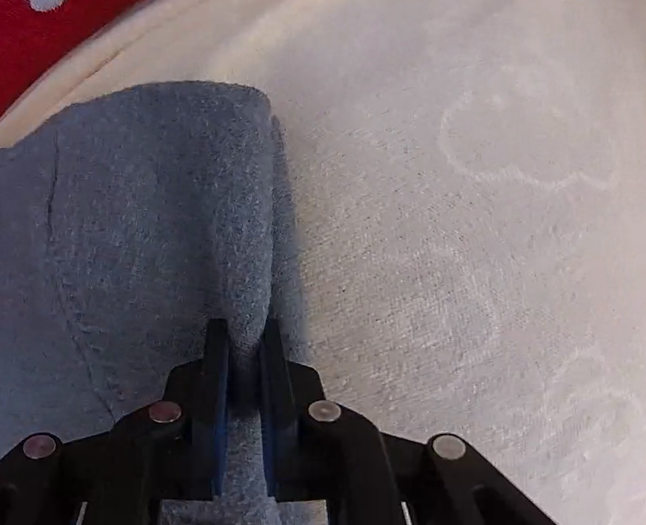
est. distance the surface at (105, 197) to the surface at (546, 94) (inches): 6.0
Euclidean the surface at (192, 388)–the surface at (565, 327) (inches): 4.4
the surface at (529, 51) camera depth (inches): 4.6
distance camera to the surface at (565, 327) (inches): 4.5
